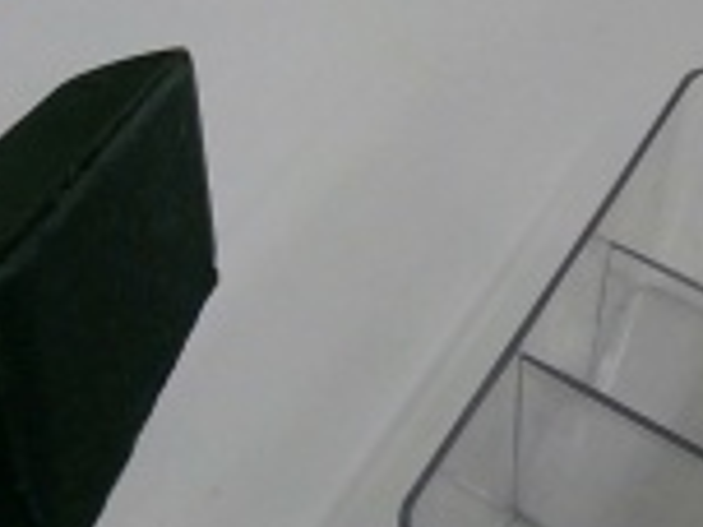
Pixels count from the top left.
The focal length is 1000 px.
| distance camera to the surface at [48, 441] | 0.08 m. |
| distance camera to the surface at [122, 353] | 0.09 m. |
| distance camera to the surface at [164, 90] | 0.10 m. |
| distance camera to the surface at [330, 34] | 0.39 m. |
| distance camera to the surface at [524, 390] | 0.21 m. |
